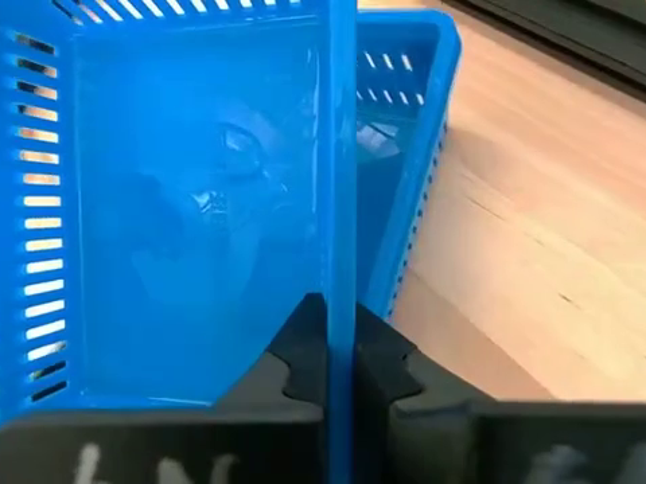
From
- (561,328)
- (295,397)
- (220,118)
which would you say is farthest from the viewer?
(561,328)

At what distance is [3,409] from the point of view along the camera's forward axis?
123 mm

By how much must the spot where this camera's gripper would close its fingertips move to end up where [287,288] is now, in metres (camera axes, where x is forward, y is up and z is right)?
(0.032, 0.004, -0.014)

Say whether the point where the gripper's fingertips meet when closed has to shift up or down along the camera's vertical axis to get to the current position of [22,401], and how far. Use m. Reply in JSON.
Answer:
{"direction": "down", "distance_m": 0.031}

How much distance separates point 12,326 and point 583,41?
0.693 ft

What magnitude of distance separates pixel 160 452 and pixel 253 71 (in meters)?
0.13

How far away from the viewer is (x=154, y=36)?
0.14 metres

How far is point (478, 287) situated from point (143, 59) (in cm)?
15.0

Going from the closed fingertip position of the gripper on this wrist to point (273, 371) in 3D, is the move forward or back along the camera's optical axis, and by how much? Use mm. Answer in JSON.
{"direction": "back", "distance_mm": 44}

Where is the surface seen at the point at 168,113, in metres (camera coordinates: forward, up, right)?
(0.143, 0.043, -0.052)

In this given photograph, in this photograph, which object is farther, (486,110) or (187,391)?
(486,110)

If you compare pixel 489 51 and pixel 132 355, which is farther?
pixel 489 51

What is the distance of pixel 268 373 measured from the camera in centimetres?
6.5

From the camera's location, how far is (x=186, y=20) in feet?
0.46

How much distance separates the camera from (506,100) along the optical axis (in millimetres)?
178

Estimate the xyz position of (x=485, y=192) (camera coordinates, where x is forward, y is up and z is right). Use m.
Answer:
(0.179, 0.020, 0.064)

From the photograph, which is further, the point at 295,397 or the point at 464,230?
the point at 464,230

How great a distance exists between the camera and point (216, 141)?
0.466 feet

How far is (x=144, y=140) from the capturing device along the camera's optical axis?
14.4 cm

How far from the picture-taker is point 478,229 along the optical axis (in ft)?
0.59

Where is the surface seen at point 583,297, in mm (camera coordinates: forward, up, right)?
(160, -20, 92)

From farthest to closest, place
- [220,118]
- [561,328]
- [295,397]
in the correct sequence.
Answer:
1. [561,328]
2. [220,118]
3. [295,397]

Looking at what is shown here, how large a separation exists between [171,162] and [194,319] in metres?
0.05

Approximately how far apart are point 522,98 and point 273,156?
0.10 metres

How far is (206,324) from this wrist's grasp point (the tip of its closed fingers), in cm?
5.6

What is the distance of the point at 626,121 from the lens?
159 millimetres

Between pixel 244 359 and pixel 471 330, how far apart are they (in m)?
0.09
